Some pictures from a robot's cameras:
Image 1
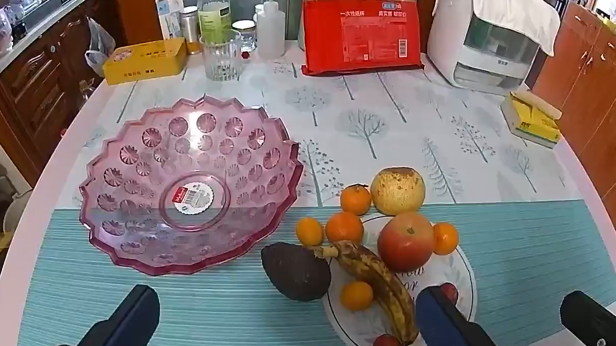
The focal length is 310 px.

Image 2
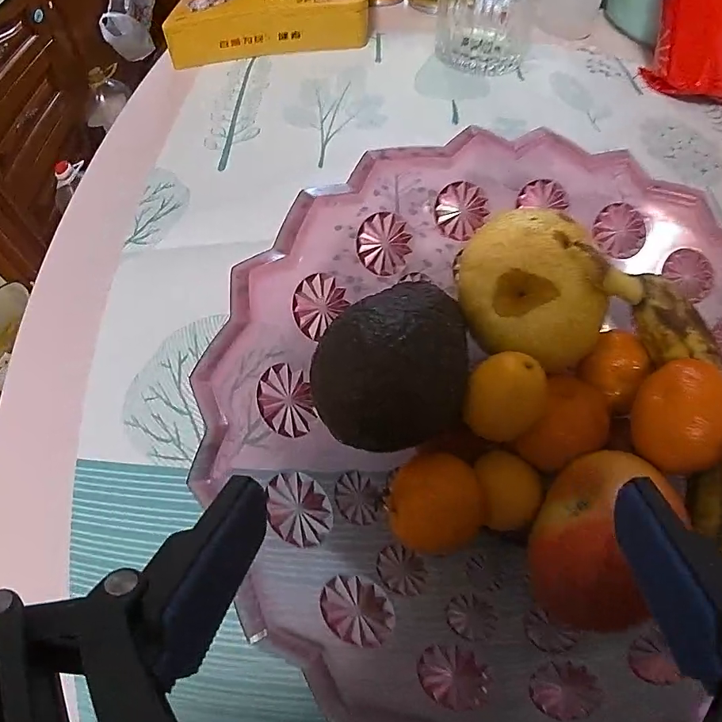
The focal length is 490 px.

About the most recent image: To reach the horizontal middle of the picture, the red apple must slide left.
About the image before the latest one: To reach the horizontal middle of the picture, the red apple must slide left.
